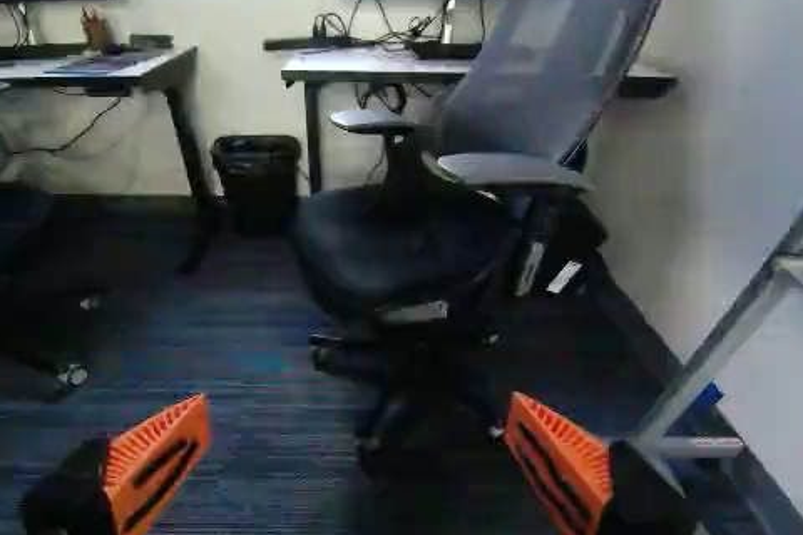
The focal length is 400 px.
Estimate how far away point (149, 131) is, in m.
1.880
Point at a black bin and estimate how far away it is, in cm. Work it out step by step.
Position in the image: (255, 164)
Edges: (255, 136), (255, 234)
Size in pixels = 234 - 136 = 98 px
Actual size: about 44.1 cm
Depth = focal length * actual size / size in pixels = 400 * 44.1 / 98 = 180.0 cm
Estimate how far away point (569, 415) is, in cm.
118.1
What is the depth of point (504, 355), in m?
1.355
